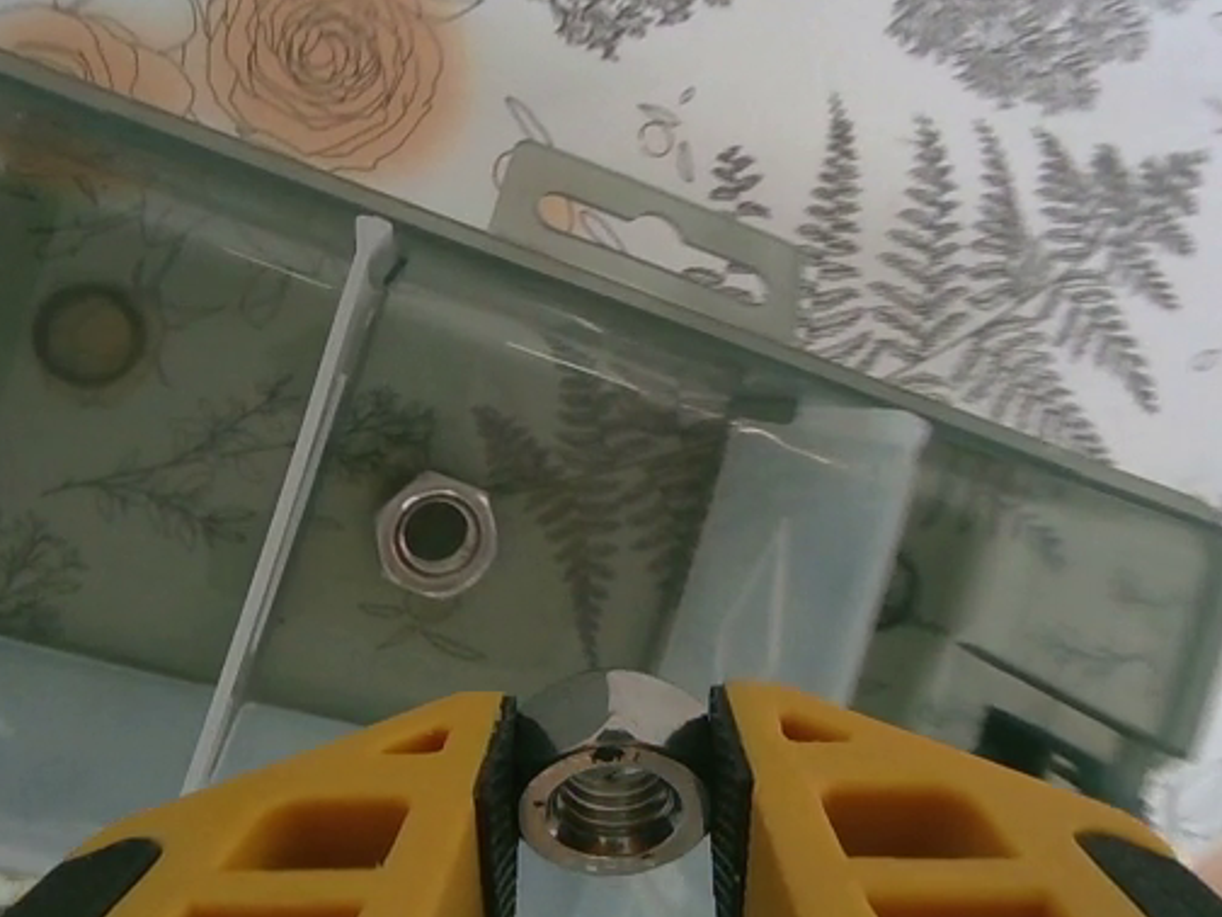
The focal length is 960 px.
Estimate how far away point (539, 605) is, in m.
0.163
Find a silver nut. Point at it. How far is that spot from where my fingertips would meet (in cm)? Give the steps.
Where the fingertips would meet: at (615, 737), depth ≈ 9.3 cm
Silver nut: at (614, 799), depth ≈ 9.6 cm
Ahead = object depth - fingertip depth = 9.6 - 9.3 = 0.3 cm
Right of the fingertips ≈ 0.0 cm
Down from the fingertips ≈ 0.7 cm
Total distance = sqrt(ahead^2 + right^2 + down^2) = sqrt(0.3^2 + 0.0^2 + 0.7^2) = 0.8 cm
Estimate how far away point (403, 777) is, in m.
0.072
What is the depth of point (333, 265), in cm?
15.3
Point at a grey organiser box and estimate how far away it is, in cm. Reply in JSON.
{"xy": [151, 362], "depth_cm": 14.8}
